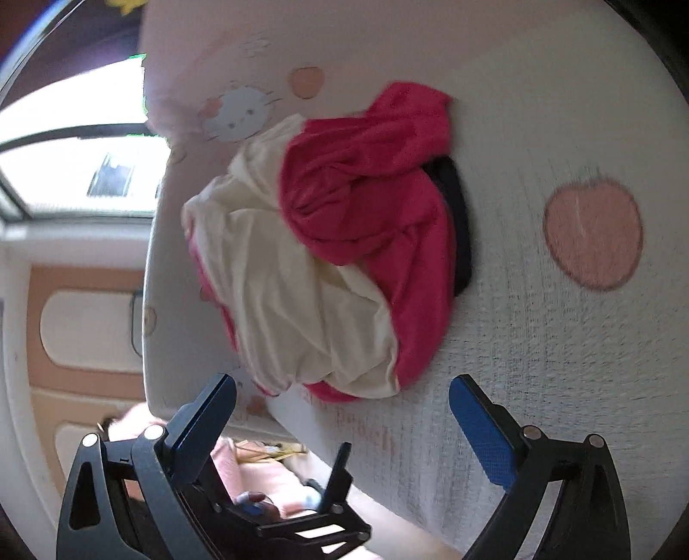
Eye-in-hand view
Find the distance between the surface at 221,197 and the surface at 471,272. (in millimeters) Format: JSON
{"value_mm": 215}
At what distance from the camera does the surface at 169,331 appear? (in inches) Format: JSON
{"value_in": 14}
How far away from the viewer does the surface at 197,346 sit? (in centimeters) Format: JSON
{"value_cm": 38}
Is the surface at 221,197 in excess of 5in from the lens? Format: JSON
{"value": true}
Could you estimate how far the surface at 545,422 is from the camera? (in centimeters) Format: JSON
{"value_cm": 11}
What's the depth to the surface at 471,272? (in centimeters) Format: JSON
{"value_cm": 17}
